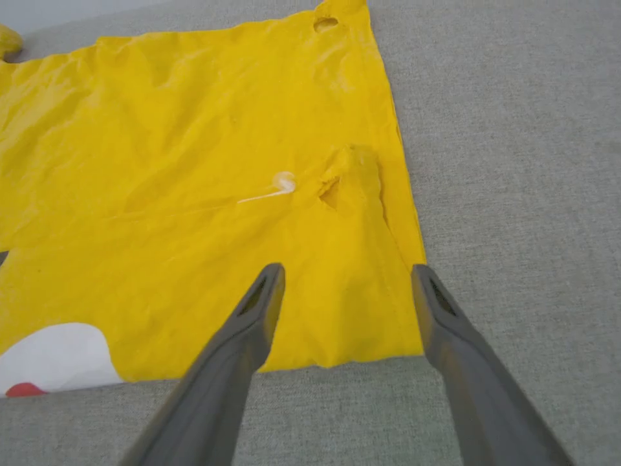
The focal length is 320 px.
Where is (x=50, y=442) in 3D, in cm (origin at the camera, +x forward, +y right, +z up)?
(16.2, -12.6, -10.2)

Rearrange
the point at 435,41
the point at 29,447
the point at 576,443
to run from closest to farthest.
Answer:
the point at 576,443 → the point at 29,447 → the point at 435,41

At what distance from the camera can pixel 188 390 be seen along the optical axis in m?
0.067

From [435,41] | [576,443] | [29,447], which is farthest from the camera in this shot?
[435,41]

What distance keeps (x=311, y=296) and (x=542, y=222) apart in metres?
0.122

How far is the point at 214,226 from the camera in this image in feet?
0.584

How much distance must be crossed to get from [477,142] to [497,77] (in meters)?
0.059

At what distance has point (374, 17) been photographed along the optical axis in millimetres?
240

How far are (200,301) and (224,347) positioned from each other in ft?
0.302

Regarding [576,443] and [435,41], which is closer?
[576,443]

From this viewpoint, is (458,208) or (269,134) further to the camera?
(269,134)

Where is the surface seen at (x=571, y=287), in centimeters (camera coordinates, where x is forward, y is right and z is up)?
(13.6, 12.3, -2.6)

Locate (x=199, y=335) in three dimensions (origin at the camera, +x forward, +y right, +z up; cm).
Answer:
(15.7, -5.2, -4.8)

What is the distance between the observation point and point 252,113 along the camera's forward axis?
0.207 metres

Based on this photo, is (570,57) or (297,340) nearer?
(297,340)

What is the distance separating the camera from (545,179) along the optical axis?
15.7cm

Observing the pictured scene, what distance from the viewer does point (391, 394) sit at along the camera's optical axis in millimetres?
139

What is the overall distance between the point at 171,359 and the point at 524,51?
0.283m

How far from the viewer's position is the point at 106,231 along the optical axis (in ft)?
0.621

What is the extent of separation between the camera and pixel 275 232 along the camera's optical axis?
17.0 cm

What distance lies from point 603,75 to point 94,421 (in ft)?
1.157

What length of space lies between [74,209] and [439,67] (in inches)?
9.64

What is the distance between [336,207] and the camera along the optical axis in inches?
6.50
